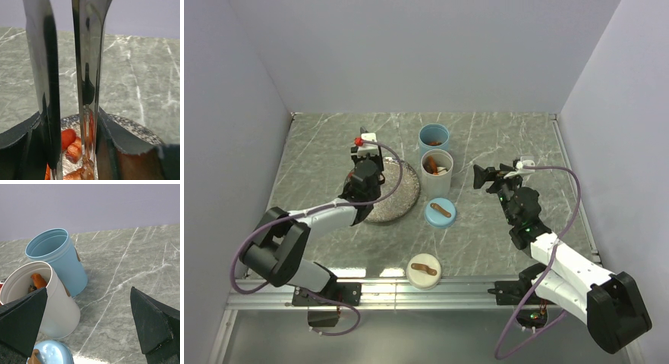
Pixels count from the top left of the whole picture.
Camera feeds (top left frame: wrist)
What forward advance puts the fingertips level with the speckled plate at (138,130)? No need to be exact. 6 cm.
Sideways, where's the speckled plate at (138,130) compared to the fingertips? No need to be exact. 10 cm to the right.
